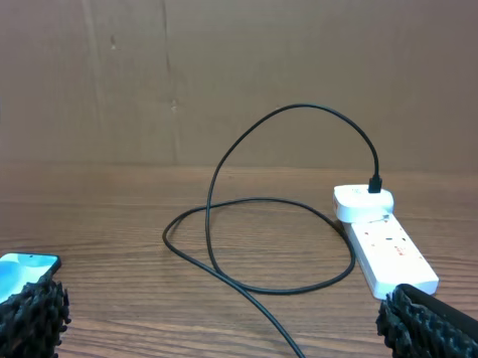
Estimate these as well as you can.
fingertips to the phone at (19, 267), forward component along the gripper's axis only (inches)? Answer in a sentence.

Only counting the approach direction, the phone at (19, 267) is forward of the fingertip plane by 9 inches.

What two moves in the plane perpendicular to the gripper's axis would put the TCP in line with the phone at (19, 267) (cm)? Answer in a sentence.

The alignment correction needed for the phone at (19, 267) in the gripper's own frame is 24 centimeters left and 17 centimeters down.

